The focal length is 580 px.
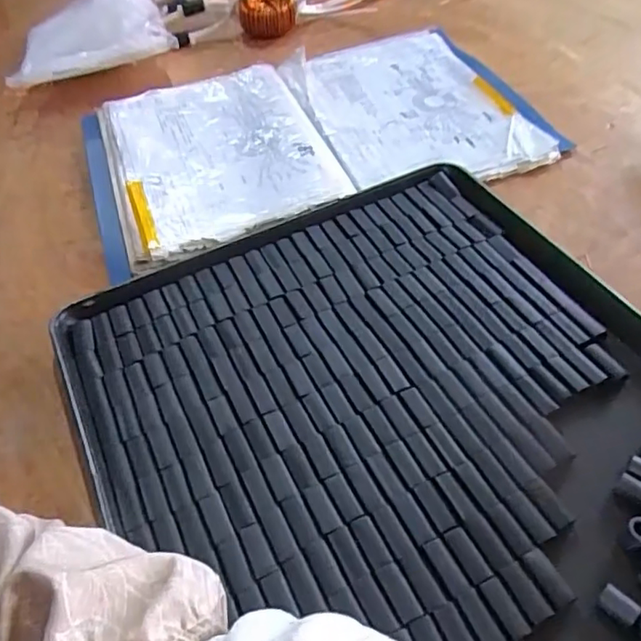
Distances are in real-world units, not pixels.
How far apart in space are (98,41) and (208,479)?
0.654 m

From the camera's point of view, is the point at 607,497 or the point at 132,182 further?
the point at 132,182

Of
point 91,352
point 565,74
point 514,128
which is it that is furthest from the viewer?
point 565,74

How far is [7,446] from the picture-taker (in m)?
0.420

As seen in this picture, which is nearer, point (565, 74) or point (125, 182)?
point (125, 182)

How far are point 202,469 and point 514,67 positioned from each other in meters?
0.622

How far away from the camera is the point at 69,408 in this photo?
0.415 meters

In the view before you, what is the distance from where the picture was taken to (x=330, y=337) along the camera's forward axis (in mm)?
442

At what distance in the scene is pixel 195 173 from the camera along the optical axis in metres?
0.597

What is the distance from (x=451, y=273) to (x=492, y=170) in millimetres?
159

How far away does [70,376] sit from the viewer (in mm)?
437

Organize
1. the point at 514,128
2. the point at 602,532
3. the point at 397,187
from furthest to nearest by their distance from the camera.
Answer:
the point at 514,128 → the point at 397,187 → the point at 602,532

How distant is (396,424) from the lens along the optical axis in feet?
1.280

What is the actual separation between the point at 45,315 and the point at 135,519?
0.223m

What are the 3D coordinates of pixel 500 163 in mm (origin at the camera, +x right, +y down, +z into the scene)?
(180, -157, 577)

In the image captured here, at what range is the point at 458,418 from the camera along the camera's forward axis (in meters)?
0.391

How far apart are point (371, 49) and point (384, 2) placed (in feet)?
0.550

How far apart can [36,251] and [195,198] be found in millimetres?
160

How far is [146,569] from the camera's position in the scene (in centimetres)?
28.8

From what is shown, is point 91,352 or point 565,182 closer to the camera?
point 91,352

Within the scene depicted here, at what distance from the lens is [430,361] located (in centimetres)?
42.2

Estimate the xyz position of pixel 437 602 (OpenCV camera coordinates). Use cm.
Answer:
(6.4, 15.5, 31.8)

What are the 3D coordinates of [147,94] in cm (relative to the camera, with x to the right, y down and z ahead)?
(-20.7, -27.0, 69.0)
